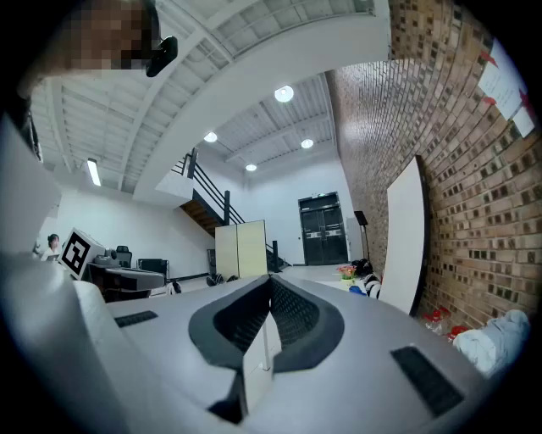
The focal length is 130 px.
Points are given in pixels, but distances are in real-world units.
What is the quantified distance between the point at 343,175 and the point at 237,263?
19.242ft

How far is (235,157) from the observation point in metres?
6.223

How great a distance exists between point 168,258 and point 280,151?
707.9 cm

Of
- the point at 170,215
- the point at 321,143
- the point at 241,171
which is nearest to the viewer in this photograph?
the point at 170,215

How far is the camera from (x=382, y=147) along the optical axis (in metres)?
1.357

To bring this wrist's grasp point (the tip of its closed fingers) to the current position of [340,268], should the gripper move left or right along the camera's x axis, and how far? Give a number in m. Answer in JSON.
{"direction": "right", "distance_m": 0.613}

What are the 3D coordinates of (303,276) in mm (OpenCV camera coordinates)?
(1092, 2119, 4007)

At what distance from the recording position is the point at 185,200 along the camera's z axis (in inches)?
129.06

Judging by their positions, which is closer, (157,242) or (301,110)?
(157,242)

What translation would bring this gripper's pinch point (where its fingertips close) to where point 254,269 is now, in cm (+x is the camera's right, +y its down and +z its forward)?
(-43.1, 136.7, 303.0)

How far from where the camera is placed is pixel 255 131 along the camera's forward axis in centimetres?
513.4

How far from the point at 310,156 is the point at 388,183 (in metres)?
5.413

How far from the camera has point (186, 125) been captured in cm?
112.2

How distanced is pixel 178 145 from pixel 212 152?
5.063 m

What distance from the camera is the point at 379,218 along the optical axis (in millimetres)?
2086

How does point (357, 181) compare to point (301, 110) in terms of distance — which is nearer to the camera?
point (357, 181)

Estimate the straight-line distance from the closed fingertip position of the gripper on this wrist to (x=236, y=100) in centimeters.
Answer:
147.4

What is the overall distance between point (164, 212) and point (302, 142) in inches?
237.54

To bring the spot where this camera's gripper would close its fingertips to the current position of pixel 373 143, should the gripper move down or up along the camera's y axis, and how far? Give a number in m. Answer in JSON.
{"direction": "up", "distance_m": 1.222}

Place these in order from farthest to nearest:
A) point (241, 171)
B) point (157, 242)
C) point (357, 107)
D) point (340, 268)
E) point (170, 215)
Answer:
point (241, 171)
point (170, 215)
point (157, 242)
point (357, 107)
point (340, 268)

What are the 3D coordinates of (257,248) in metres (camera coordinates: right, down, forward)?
(-0.348, 0.886, 3.202)

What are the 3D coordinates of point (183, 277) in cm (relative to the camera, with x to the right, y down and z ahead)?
(-305.3, 219.7, 364.7)

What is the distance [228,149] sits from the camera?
6018 millimetres

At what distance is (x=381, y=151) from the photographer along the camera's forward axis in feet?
4.655

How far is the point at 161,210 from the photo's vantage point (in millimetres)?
3510

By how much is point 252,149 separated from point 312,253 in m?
6.060

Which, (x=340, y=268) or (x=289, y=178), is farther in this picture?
(x=289, y=178)
